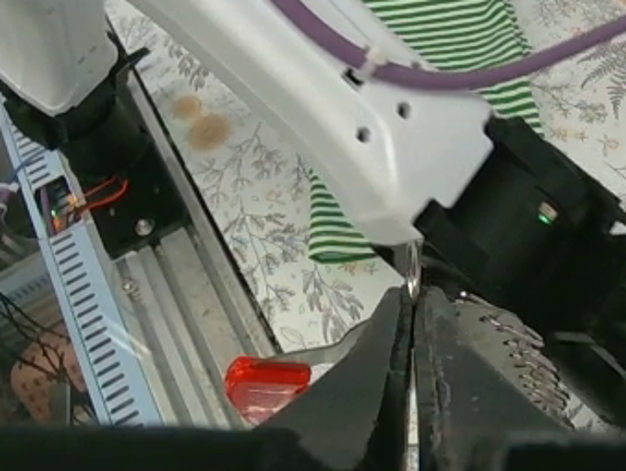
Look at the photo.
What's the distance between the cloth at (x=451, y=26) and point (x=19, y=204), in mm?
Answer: Roughly 409 millimetres
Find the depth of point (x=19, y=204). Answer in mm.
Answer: Roughly 666 millimetres
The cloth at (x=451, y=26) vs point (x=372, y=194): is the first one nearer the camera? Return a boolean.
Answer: False
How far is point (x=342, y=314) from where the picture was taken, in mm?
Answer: Roughly 534 millimetres
